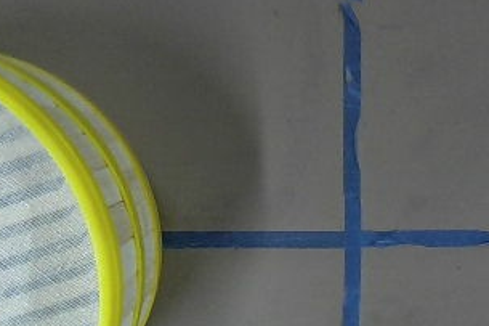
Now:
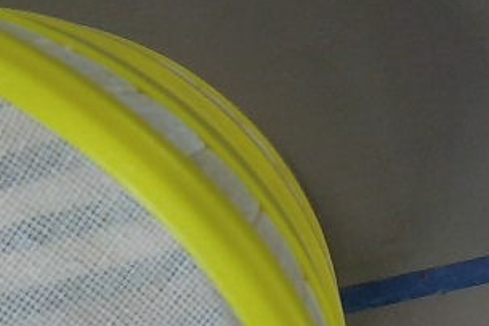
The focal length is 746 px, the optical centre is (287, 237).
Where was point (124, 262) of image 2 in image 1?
[25, 158]
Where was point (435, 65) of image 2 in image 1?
[253, 108]
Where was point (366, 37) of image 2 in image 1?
[215, 83]
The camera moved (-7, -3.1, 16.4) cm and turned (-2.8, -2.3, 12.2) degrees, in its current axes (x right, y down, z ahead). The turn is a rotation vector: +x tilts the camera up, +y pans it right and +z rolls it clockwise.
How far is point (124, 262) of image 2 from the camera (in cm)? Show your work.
In image 1: (25, 158)
Lens distortion: small
With the camera's turn undone = (25, 158) rotated by (2.8, 2.3, -12.2) degrees = (42, 176)
Disparity in y = 176 - 262 = -86 px
Pixels from centre = 176 - 237 = -61 px
Depth = (focal length · move down - pixels from centre · move ahead) / disparity = (746 · (-3.1) - (-61) · 16.4) / (-86) = (-2312.6 - (-1000.4)) / (-86) = -1312.2 / (-86) = 15.3 cm
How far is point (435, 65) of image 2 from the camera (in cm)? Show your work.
In image 1: (253, 108)
Lens distortion: small
With the camera's turn undone = (253, 108) rotated by (2.8, 2.3, -12.2) degrees = (252, 78)
Disparity in x = 252 - 435 = -183 px
Pixels from centre = 252 - 287 = -35 px
Depth = (focal length · move right - pixels from centre · move ahead) / disparity = (746 · (-7) - (-35) · 16.4) / (-183) = (-5222 - (-574)) / (-183) = -4648 / (-183) = 25.4 cm
